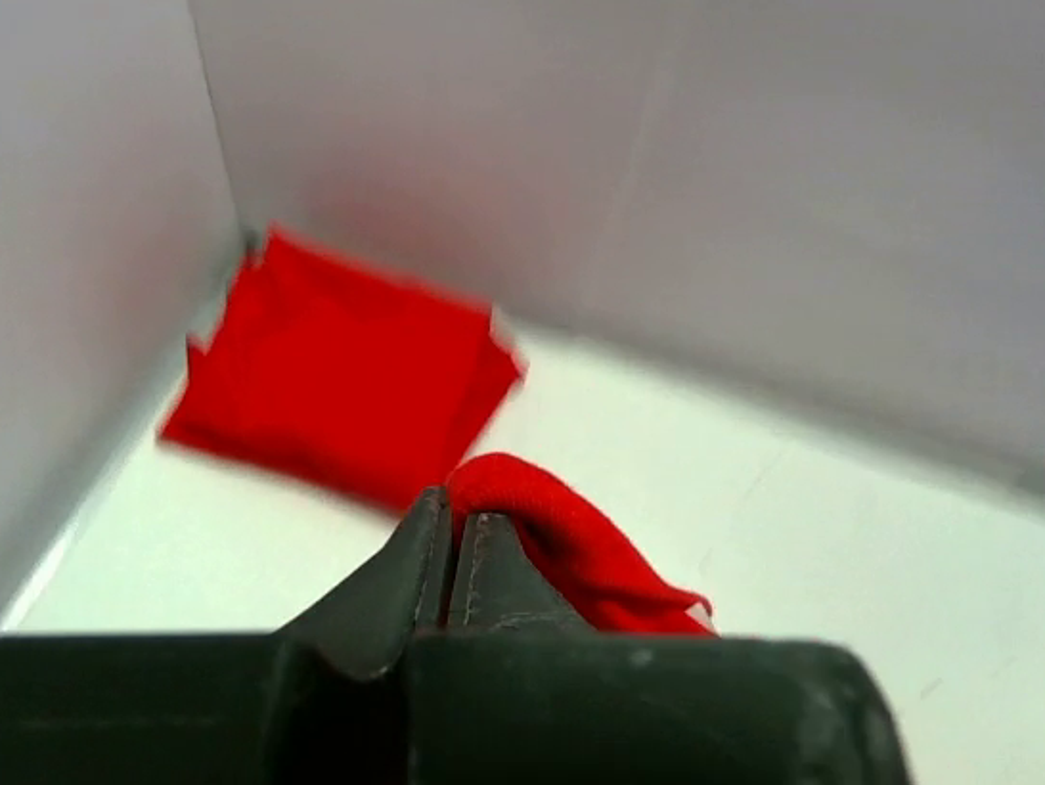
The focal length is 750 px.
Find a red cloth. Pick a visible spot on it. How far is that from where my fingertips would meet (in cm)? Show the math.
Where the fingertips would meet: pixel (465, 509), depth ≈ 14.9 cm
Red cloth: pixel (343, 378), depth ≈ 61.7 cm
Ahead = object depth - fingertip depth = 61.7 - 14.9 = 46.8 cm
Right of the fingertips ≈ -11.7 cm
Down from the fingertips ≈ -5.5 cm
Total distance = √(ahead² + right² + down²) = √(46.8² + (-11.7)² + (-5.5)²) = 48.6 cm
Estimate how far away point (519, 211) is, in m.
0.67
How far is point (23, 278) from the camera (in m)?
0.53
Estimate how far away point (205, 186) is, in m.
0.71
